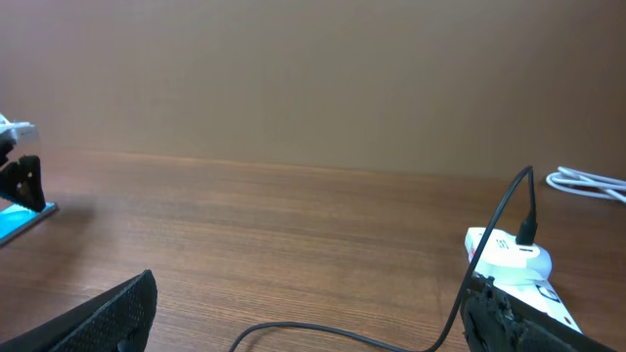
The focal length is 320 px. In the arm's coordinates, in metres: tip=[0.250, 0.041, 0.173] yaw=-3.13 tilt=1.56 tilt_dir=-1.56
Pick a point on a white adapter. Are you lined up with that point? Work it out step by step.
White adapter: at (518, 264)
Where the gripper would land if lowered straight down: below the picture
Gap right in the picture ≈ 0.202 m
Gap up in the picture ≈ 0.170 m
Picture right, in the arm's axes = (cos(yaw), sin(yaw)) = (cos(-3.13), sin(-3.13)) = (-1.000, -0.012)
Picture up, in the arm's axes = (-sin(yaw), cos(yaw)) = (0.012, -1.000)
Move = gap right × picture right + gap up × picture up = 0.202 × (-1.000, -0.012) + 0.170 × (0.012, -1.000) = (-0.200, -0.172) m
Target = tip + move = (0.250, 0.041) + (-0.200, -0.172) = (0.050, -0.131) m
Length of the move = √((-0.200)² + (-0.172)²) = 0.264 m
Lined up (within 0.02 m)? 0.264 ≥ 0.02, so no
